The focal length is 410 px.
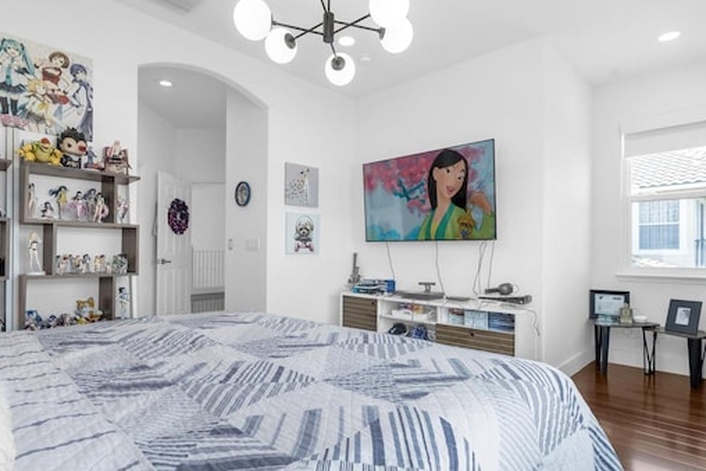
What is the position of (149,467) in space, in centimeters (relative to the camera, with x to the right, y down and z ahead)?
(-33, 38, 63)

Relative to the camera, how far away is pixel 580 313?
3932 millimetres

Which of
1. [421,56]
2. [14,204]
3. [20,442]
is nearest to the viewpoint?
[20,442]

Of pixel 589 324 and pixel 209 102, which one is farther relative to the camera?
pixel 209 102

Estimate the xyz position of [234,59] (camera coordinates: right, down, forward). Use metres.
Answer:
(-1.05, -1.55, 3.66)

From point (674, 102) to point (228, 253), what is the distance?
4.49 m

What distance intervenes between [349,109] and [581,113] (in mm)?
2365

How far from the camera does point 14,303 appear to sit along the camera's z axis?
2.40m

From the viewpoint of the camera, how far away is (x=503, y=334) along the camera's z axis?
10.2ft

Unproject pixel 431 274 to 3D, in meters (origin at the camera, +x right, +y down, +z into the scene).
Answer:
(0.77, 0.39, 3.98)

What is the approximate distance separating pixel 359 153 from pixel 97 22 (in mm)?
2634

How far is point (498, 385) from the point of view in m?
1.06

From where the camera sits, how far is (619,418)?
2.63m

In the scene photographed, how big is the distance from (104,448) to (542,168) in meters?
3.44

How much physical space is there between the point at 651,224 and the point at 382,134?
2.77m

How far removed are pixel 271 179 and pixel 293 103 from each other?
84 centimetres

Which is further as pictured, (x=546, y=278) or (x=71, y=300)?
(x=546, y=278)

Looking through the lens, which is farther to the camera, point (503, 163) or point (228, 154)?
point (228, 154)

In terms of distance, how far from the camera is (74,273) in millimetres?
2567

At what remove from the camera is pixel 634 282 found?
3.92 m

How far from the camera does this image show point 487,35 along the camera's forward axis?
3.42 metres

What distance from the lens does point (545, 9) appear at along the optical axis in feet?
9.97

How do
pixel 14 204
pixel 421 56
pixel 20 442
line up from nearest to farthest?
pixel 20 442 → pixel 14 204 → pixel 421 56
